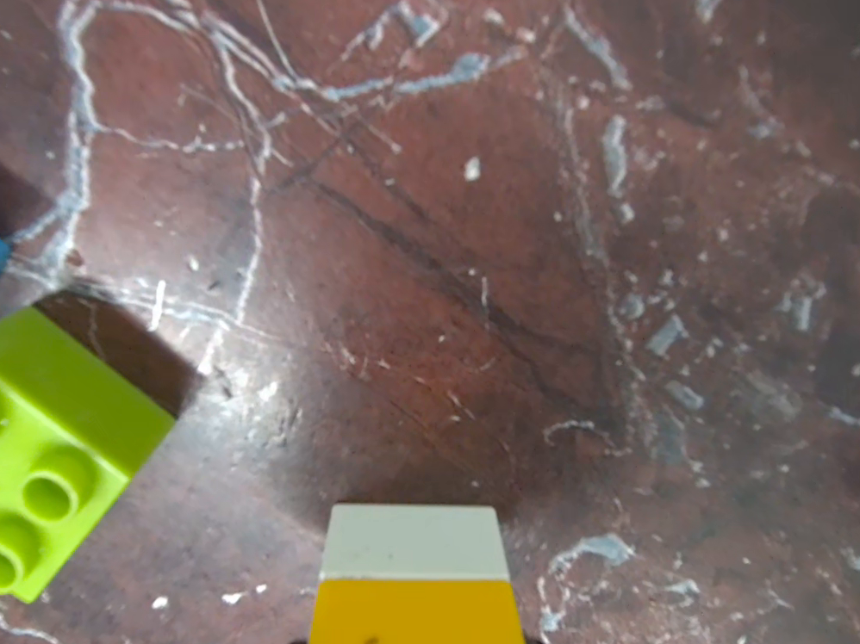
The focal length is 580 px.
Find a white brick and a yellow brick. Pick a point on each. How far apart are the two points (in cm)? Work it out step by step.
White brick: at (414, 542), depth ≈ 10.4 cm
Yellow brick: at (417, 617), depth ≈ 8.9 cm
Difference across the image ≈ 0.6 cm
Depth difference = 10.4 - 8.9 = 1.5 cm
Total distance = √(difference across the image² + depth difference²) = √(0.6² + 1.5²) = 1.6 cm
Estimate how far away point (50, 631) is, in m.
0.12
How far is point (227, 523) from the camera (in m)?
0.12
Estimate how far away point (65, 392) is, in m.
0.09
